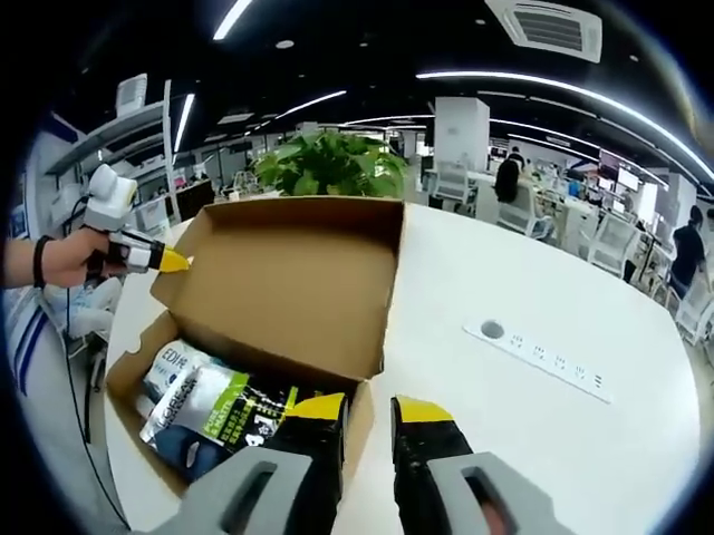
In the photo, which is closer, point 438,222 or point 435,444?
point 435,444

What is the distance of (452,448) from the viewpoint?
61 mm

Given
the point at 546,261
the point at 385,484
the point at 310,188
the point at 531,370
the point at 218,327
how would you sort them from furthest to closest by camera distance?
1. the point at 546,261
2. the point at 310,188
3. the point at 531,370
4. the point at 218,327
5. the point at 385,484

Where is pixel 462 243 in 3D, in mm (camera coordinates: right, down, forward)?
(263, -124, 621)

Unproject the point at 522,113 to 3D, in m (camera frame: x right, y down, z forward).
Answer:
(3.689, -4.194, 3.572)

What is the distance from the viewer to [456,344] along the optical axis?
310 mm

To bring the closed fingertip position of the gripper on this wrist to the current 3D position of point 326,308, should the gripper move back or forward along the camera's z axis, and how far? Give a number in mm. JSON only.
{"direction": "forward", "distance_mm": 81}

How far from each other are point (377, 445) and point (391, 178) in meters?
0.510

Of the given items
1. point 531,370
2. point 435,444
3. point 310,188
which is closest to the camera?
point 435,444

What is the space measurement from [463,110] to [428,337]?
5652 mm

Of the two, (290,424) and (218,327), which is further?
(218,327)

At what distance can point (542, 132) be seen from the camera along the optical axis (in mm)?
3834

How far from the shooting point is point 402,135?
5110 mm

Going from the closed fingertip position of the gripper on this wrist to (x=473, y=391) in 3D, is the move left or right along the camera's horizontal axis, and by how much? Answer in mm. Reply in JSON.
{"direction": "right", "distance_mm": 114}

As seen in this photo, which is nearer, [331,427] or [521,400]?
[331,427]

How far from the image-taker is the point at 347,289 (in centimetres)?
21.5

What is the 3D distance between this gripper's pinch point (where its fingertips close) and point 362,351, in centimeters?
6.0

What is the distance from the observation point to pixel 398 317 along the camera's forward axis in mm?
366

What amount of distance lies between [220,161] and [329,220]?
661.7 cm

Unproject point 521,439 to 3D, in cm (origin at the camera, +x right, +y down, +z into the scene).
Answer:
(16.7, 16.7, 17.7)

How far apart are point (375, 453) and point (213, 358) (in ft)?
0.647

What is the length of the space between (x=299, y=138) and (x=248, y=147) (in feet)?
21.146

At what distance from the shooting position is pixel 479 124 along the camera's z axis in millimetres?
3881

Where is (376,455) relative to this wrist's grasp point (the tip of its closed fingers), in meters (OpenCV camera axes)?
(-0.004, 0.107, 0.059)

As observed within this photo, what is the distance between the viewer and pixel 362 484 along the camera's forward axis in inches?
6.30

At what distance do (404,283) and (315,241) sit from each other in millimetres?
240

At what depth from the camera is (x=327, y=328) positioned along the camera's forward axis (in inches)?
7.83
